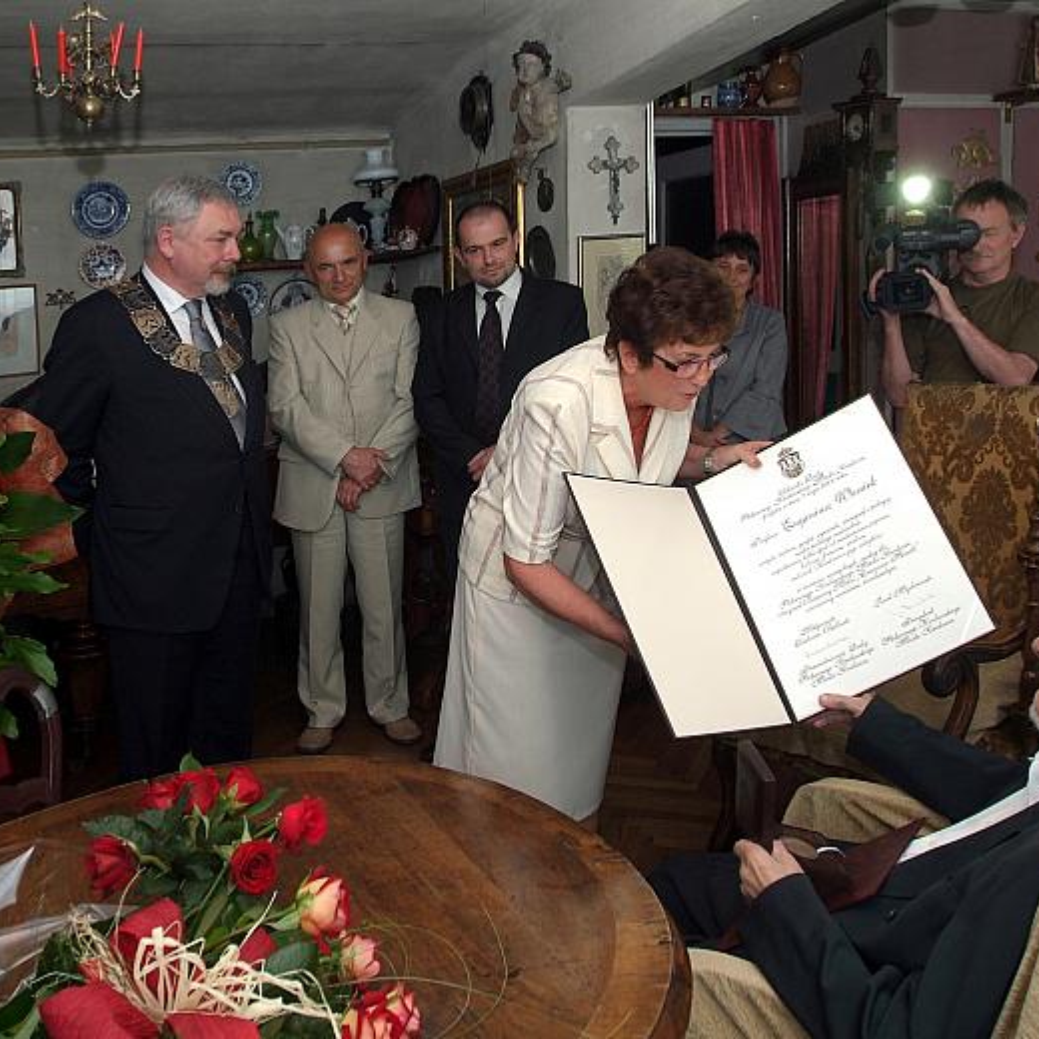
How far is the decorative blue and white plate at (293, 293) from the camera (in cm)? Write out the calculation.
Edges: (267, 306), (313, 288)
Physical span ≈ 26.2 cm
Span in the image = √((313 − 267)² + (306 − 288)²) = 49 px
Focal length ≈ 1240 px
Depth = focal length × physical span / span in the image = 1240 × 26.2 / 49 = 663.0 cm
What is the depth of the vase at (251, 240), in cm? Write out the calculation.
Edges: (247, 217), (251, 263)
Physical span ≈ 23.8 cm
Span in the image = √((251 − 247)² + (263 − 217)²) = 46 px
Depth = focal length × physical span / span in the image = 1240 × 23.8 / 46 = 641.6 cm
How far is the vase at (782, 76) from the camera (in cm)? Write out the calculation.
Edges: (782, 52), (782, 107)
Physical span ≈ 27.2 cm
Span in the image = 107 − 52 = 55 px
Depth = focal length × physical span / span in the image = 1240 × 27.2 / 55 = 613.2 cm
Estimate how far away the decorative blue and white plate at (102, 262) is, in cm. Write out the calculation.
Edges: (78, 265), (126, 265)
Physical span ≈ 25.4 cm
Span in the image = 126 − 78 = 48 px
Depth = focal length × physical span / span in the image = 1240 × 25.4 / 48 = 656.2 cm
